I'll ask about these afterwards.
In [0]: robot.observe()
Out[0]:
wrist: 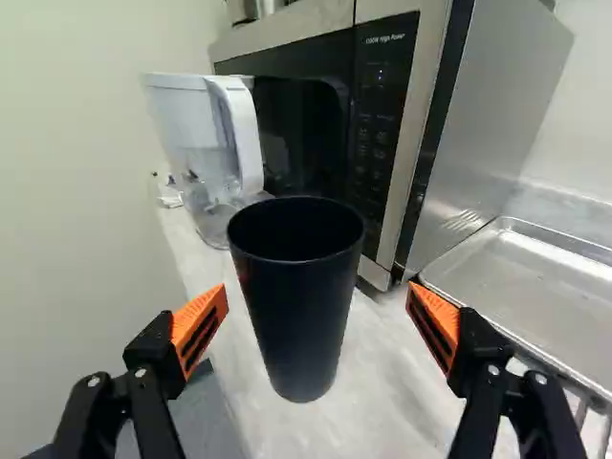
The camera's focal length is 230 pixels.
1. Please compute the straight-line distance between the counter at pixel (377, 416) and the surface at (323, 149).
284 mm
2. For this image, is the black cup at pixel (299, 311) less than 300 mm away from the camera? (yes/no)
Yes
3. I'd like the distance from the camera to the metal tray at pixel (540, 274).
352 mm
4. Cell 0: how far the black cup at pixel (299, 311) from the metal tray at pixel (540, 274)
426 mm
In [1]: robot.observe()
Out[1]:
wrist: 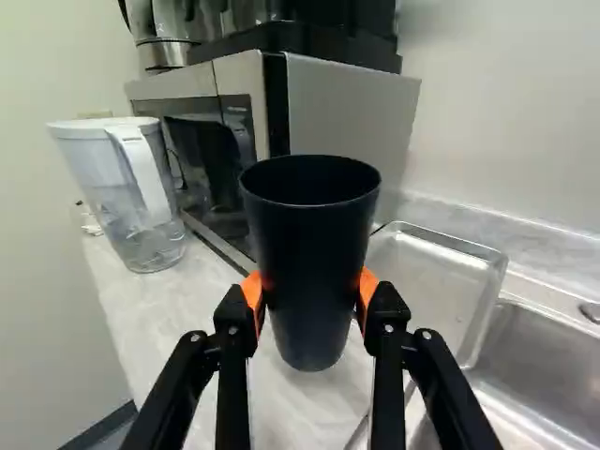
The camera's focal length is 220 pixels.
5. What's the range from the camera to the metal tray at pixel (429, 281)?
406 mm
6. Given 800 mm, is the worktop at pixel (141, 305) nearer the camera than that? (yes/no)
Yes
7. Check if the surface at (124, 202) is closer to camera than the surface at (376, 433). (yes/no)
No
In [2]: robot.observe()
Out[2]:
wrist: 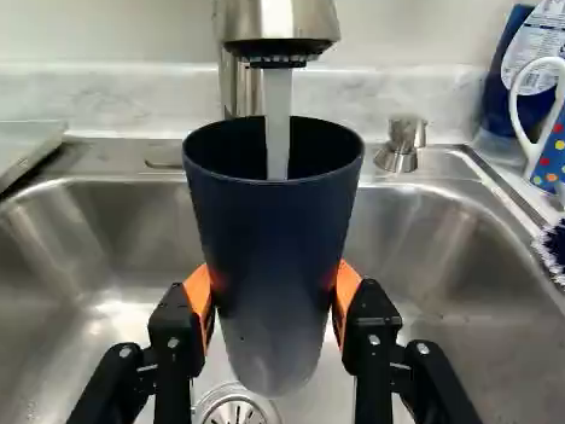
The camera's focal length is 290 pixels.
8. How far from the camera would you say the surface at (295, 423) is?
335 mm
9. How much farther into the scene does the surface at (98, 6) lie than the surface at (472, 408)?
261 mm
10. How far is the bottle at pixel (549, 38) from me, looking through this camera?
312 mm
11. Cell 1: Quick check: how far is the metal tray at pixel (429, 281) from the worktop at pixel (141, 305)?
497 mm
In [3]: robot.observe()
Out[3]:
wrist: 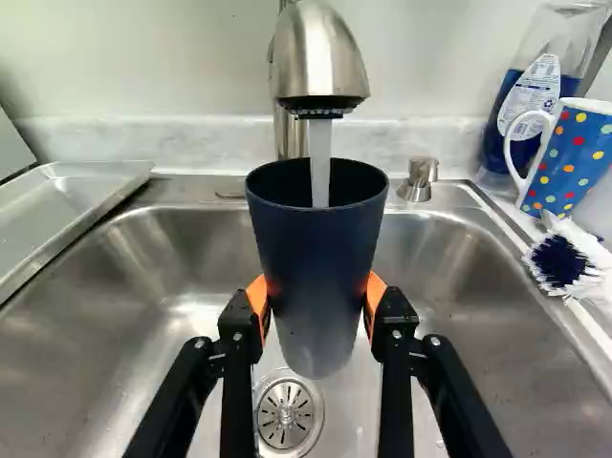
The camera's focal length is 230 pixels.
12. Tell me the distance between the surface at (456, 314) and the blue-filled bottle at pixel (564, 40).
400 mm
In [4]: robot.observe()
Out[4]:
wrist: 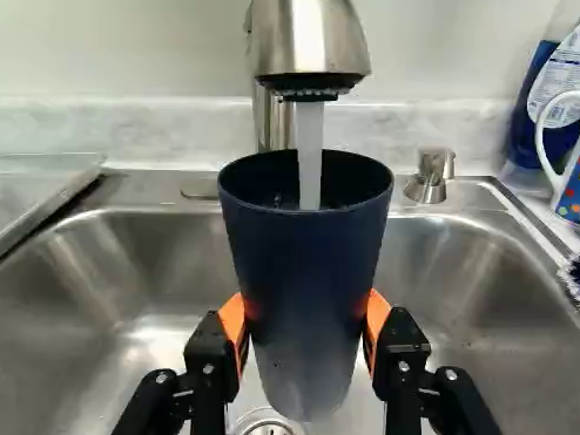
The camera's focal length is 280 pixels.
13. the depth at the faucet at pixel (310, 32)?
116 mm
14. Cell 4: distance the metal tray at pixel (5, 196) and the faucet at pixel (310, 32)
487 mm
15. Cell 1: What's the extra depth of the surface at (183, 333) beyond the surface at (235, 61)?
107 mm
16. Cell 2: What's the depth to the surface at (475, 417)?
94 mm
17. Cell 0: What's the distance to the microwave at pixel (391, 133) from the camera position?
202 mm
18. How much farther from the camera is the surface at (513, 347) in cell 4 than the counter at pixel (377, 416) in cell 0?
68 mm
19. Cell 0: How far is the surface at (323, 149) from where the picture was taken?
283 mm
